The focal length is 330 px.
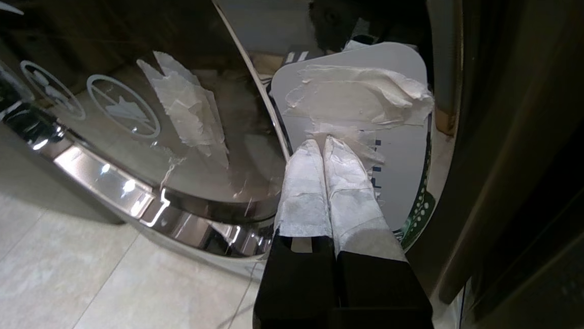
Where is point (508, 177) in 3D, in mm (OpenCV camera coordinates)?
(165, 10, 250)

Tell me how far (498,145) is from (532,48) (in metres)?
0.078

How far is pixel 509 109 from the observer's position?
0.187 metres

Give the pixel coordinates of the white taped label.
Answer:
(354,88)

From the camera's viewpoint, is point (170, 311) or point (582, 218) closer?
point (582, 218)

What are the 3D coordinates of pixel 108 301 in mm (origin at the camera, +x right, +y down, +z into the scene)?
(-432, 320, 779)

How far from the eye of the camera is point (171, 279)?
0.781 m

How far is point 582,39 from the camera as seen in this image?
0.149 meters

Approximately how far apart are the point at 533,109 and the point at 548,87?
0.016 meters

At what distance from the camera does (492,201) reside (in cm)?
27.8

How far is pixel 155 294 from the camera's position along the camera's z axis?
2.513 ft

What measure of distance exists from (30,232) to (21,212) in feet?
0.318

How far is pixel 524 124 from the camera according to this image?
197mm

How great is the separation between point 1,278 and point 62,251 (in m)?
0.165

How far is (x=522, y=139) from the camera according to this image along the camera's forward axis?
212mm

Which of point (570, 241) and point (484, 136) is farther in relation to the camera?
point (570, 241)

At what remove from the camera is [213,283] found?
2.479 feet

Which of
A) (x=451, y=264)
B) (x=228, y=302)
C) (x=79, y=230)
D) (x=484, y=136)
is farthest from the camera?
(x=79, y=230)
